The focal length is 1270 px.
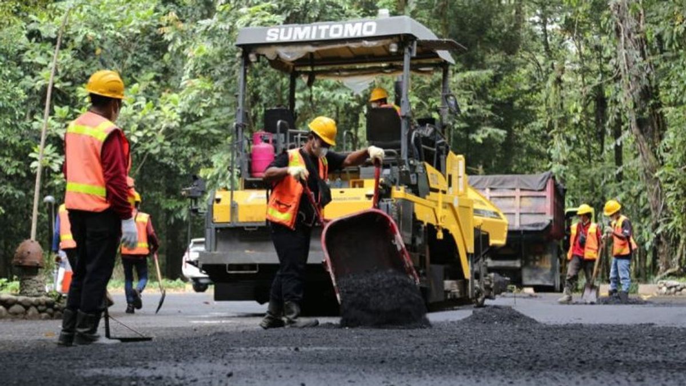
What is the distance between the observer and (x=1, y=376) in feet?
22.0

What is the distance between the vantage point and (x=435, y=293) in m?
15.0

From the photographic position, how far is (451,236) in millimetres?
15555

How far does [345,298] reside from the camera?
11.7 metres

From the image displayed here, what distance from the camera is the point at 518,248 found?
88.3 feet

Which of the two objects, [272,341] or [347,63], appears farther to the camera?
[347,63]

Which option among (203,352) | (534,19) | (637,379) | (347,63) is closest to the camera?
(637,379)

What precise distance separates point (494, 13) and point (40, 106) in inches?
463

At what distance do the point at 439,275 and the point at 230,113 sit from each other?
13.5 meters

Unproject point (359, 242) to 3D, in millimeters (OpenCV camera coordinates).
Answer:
(159, 469, 12008)

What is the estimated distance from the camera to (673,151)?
90.4 ft

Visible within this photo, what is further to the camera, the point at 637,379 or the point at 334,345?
the point at 334,345

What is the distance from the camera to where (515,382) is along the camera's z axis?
6.61 meters

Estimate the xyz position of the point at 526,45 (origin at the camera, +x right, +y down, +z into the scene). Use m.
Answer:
(5.01, -4.02, 34.69)

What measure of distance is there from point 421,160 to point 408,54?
4.01ft

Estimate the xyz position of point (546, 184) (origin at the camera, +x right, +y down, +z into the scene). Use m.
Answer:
(4.29, -0.18, 26.78)

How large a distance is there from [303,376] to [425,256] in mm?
7862

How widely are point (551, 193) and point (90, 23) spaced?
11.5 meters

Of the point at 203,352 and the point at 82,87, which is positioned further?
the point at 82,87

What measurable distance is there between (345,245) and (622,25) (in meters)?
16.6

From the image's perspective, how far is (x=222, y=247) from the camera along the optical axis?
47.5 feet

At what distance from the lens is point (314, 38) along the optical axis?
14.7 m

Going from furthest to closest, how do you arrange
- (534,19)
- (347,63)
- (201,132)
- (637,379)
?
(534,19)
(201,132)
(347,63)
(637,379)
